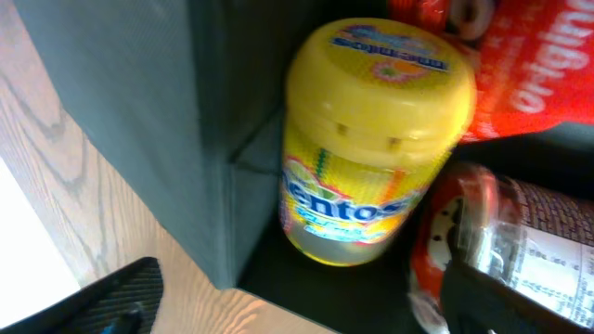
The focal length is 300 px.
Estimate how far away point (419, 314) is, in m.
0.120
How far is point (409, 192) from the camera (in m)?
0.093
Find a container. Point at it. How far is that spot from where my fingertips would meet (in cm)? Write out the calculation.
Where the fingertips would meet: pixel (296, 273), depth ≈ 9.5 cm
Container: pixel (380, 83), depth ≈ 7.5 cm
Forward = object depth − fingertip depth = 7.5 − 9.5 = -2.0 cm
Right of the fingertips ≈ 2.1 cm
Down from the fingertips ≈ -5.4 cm
Straight-line distance = √(forward² + right² + down²) = √((-2.0)² + 2.1² + (-5.4)²) = 6.1 cm
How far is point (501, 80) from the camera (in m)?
0.077
